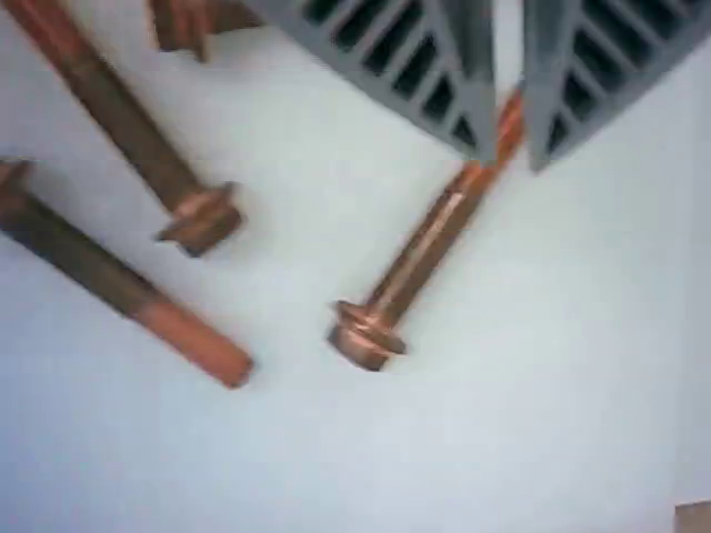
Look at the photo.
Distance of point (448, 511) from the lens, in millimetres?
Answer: About 228 mm
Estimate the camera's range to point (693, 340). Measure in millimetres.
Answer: About 228 mm
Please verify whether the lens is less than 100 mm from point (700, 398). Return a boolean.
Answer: False
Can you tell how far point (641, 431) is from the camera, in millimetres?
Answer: About 222 mm
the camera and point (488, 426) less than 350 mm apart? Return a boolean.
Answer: True
